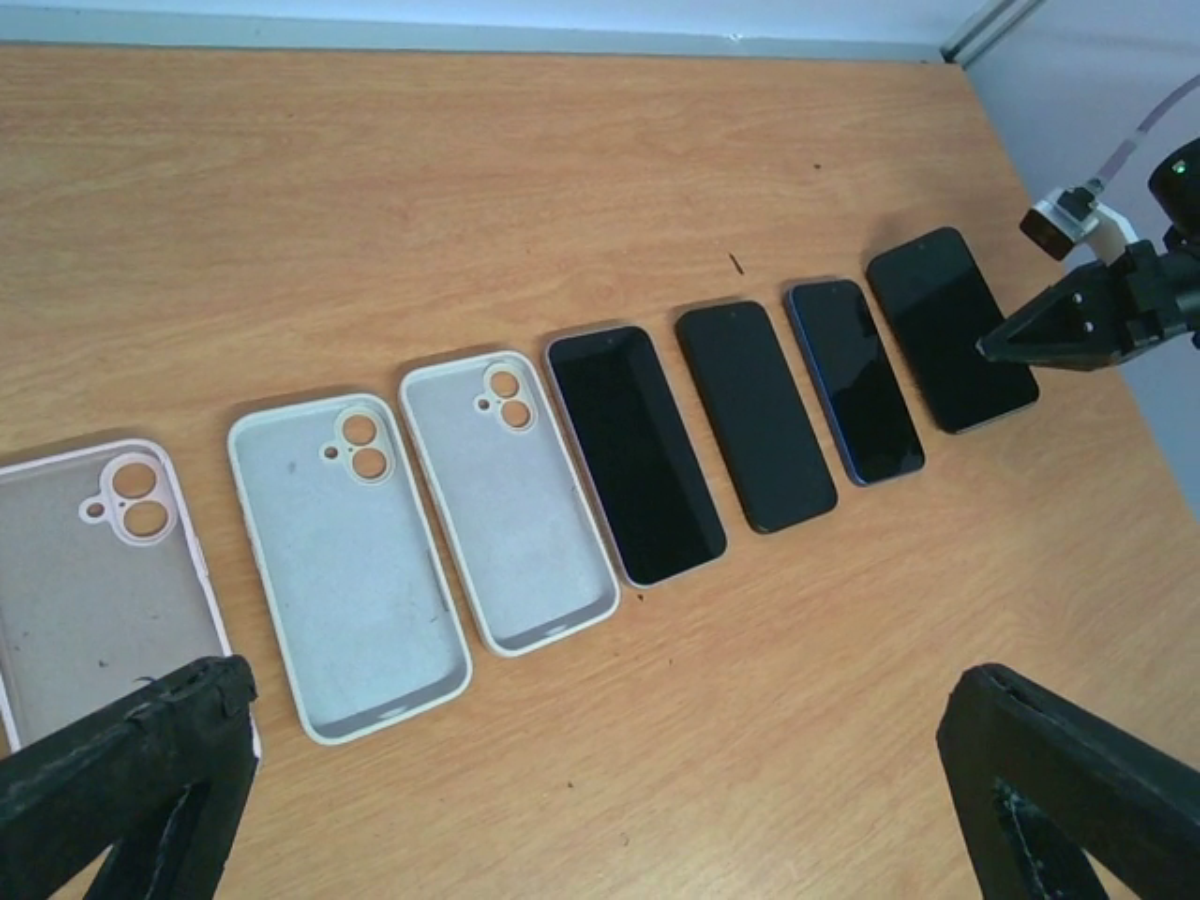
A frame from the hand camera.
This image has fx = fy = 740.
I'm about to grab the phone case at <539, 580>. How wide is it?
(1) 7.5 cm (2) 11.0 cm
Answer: (1) 7.5 cm
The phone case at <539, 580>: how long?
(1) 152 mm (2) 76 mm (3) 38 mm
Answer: (1) 152 mm
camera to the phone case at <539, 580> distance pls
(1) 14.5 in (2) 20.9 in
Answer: (1) 14.5 in
